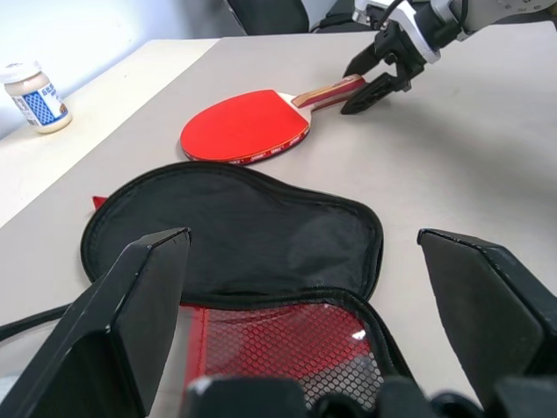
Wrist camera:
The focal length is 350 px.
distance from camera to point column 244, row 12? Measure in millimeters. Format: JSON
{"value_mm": 1042}
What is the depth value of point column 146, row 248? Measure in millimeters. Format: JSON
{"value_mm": 76}
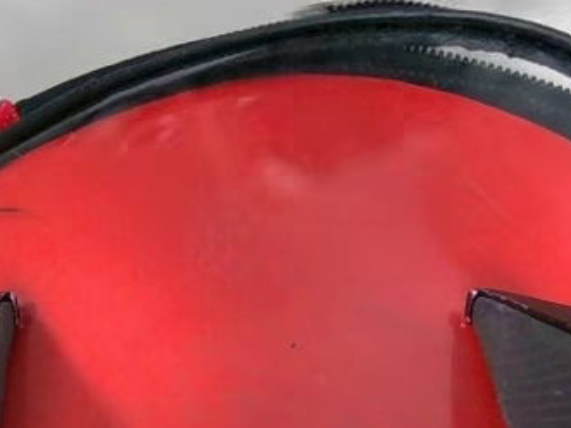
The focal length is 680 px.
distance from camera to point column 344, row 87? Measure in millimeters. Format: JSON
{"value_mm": 117}
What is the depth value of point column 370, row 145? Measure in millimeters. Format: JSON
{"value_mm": 116}
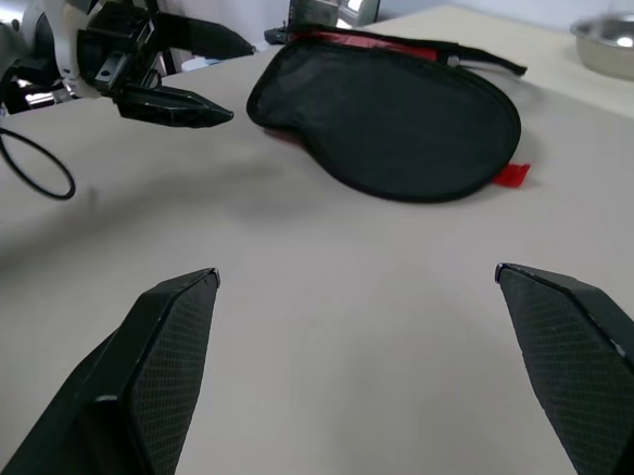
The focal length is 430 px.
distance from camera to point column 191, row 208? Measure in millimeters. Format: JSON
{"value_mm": 353}
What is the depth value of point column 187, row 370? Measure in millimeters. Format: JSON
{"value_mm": 80}
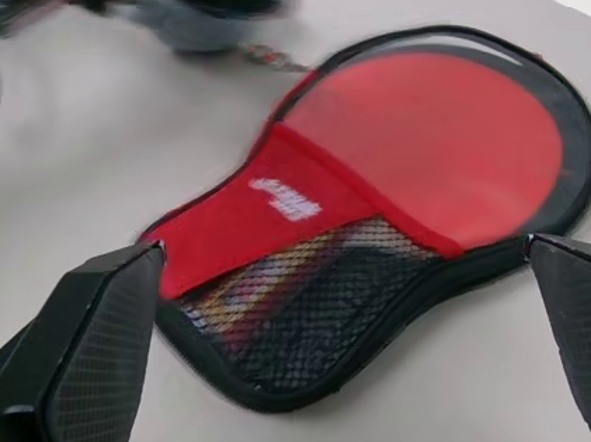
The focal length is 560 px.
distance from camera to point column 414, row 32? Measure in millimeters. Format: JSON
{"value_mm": 355}
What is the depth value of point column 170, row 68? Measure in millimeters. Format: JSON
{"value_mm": 351}
